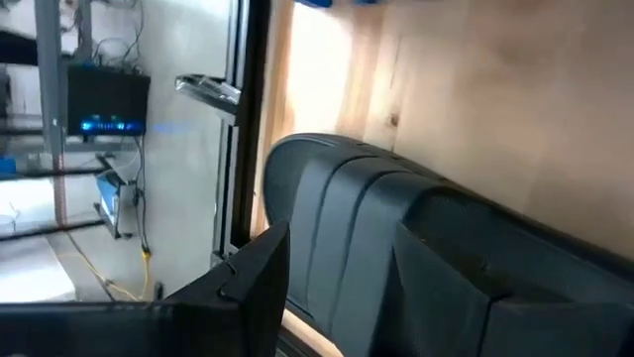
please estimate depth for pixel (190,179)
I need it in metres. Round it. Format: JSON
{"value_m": 1.96}
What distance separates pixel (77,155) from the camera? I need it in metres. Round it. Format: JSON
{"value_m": 2.58}
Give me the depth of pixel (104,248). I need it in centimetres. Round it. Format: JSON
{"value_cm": 315}
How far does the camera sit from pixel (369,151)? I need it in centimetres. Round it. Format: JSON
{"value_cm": 17}
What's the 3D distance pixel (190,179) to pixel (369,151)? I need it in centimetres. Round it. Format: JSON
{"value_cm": 197}
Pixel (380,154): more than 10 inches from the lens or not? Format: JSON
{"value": false}
